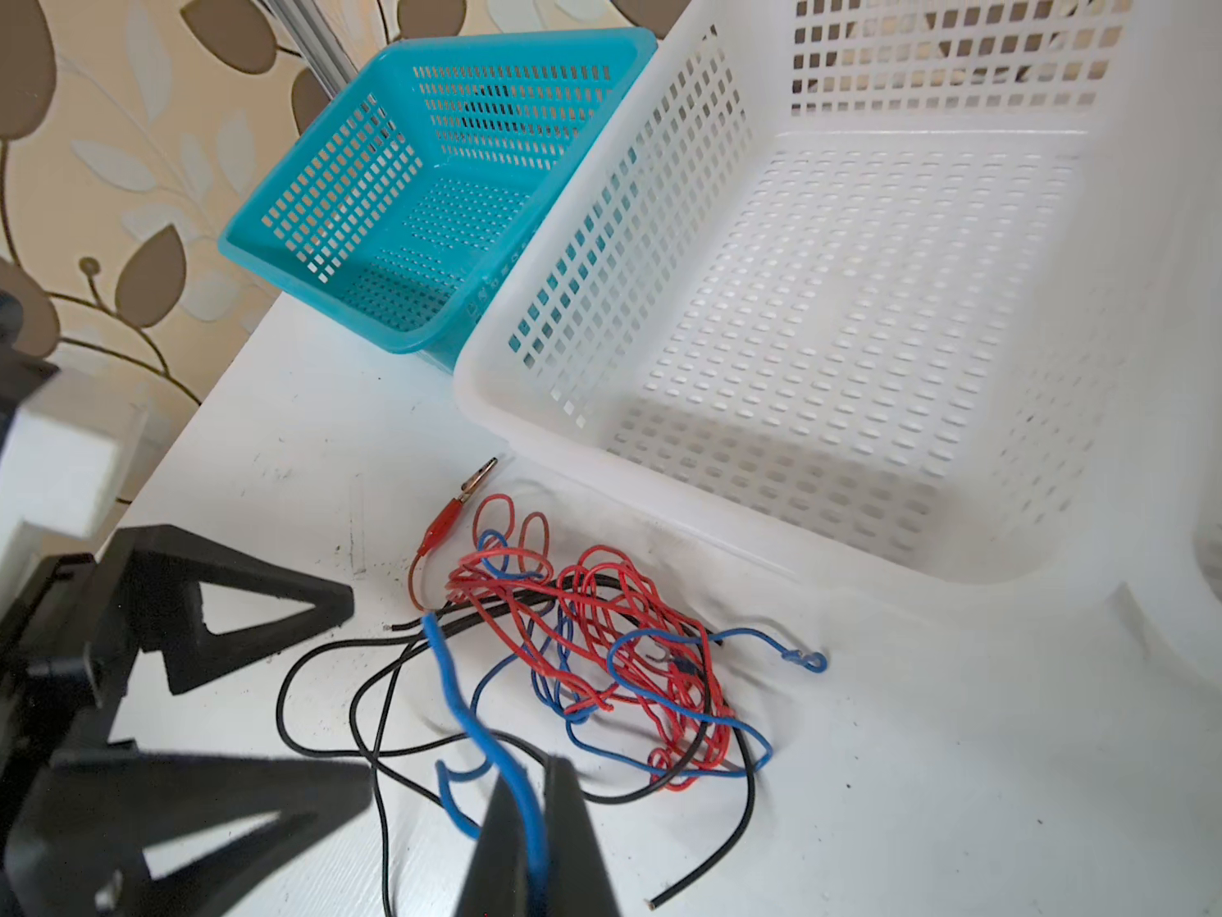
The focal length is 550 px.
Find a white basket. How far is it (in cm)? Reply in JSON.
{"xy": [829, 305], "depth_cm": 32.8}
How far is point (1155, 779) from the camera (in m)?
0.20
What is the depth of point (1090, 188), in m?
0.29
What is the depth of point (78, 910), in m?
0.12
